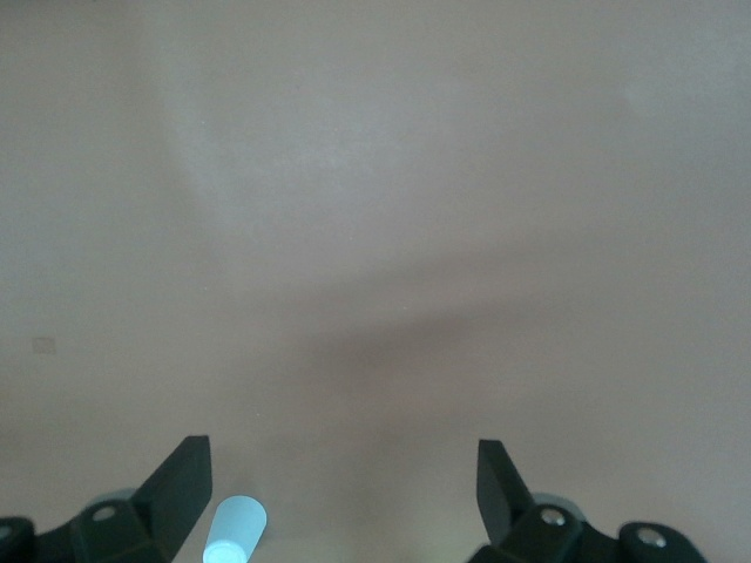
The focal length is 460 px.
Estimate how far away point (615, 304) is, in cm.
62.1
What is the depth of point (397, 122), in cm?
57.1
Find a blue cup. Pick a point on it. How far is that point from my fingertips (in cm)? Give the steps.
Where the fingertips would meet: pixel (348, 448), depth ≈ 16.4 cm
Blue cup: pixel (236, 529), depth ≈ 59.2 cm
Ahead = object depth - fingertip depth = 59.2 - 16.4 = 42.8 cm
Right of the fingertips ≈ -17.6 cm
Down from the fingertips ≈ 26.4 cm
Total distance = sqrt(ahead^2 + right^2 + down^2) = sqrt(42.8^2 + (-17.6)^2 + 26.4^2) = 53.3 cm
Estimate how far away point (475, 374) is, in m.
0.64
